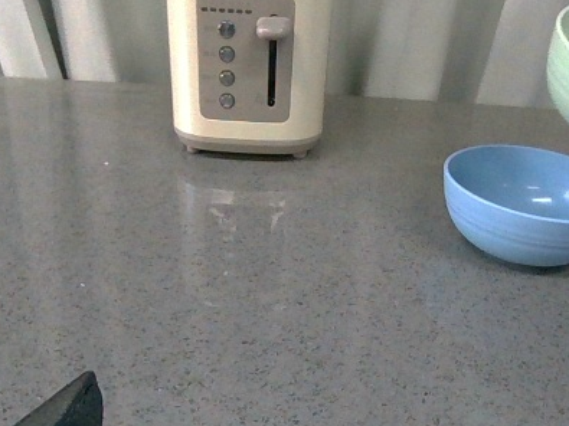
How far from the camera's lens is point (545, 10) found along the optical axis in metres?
0.744

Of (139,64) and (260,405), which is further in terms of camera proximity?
(139,64)

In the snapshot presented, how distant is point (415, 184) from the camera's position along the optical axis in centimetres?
54.6

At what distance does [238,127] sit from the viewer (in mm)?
555

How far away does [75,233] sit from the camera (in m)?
0.437

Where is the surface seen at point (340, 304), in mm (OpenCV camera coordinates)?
(36, 59, 369)

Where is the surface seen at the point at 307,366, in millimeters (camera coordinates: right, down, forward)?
(13, 86, 314)

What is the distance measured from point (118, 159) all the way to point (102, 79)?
29.1 centimetres

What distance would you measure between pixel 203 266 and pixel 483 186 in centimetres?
24.1

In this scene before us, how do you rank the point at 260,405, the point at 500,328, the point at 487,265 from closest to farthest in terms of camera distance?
the point at 260,405 → the point at 500,328 → the point at 487,265

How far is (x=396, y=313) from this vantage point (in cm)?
36.3

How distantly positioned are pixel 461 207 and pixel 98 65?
58.5cm

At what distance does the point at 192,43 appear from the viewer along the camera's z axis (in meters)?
0.519

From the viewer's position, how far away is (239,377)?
0.995ft

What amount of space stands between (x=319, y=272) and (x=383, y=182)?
176mm

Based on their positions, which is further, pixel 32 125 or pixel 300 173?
pixel 32 125

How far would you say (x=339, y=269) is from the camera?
407 mm

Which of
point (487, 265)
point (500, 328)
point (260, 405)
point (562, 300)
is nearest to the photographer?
point (260, 405)

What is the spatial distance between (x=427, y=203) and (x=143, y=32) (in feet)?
1.626

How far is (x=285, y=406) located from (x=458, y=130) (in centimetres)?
51.2

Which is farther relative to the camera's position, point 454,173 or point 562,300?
point 454,173

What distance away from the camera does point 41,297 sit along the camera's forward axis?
1.188 ft

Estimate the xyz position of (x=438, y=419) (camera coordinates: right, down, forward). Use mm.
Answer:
(78, 104, 281)
